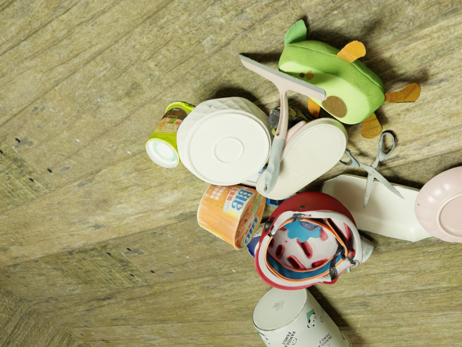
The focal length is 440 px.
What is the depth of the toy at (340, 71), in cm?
76.9
